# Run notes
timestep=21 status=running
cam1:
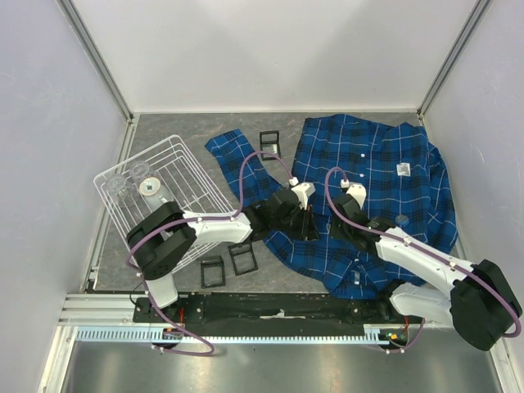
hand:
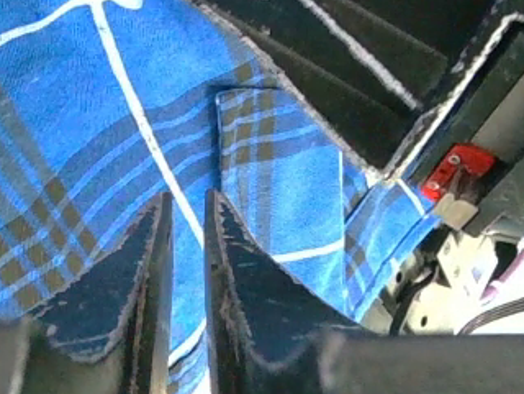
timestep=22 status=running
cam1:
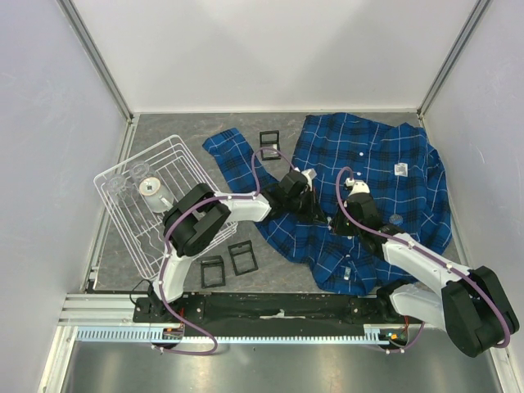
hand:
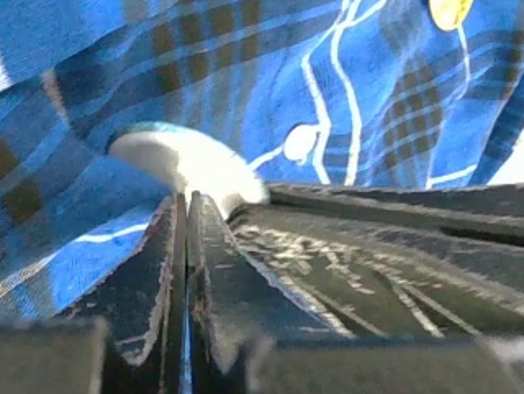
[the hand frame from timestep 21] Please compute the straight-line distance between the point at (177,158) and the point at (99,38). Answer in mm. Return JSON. {"result_mm": 54}
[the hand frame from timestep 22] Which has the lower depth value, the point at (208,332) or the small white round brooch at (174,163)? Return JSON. {"result": "point at (208,332)"}
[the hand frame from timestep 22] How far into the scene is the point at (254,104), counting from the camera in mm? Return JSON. {"result_mm": 200}
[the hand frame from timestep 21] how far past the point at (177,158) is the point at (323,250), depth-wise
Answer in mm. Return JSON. {"result_mm": 39}
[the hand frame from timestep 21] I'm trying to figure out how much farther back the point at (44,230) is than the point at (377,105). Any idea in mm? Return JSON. {"result_mm": 47}
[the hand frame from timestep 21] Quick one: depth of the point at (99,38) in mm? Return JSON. {"result_mm": 190}
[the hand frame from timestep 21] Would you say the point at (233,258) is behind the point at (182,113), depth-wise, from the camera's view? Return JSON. {"result": false}
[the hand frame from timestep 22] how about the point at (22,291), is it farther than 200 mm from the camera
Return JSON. {"result": false}
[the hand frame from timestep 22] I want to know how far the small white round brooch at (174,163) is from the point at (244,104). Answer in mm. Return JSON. {"result_mm": 57}
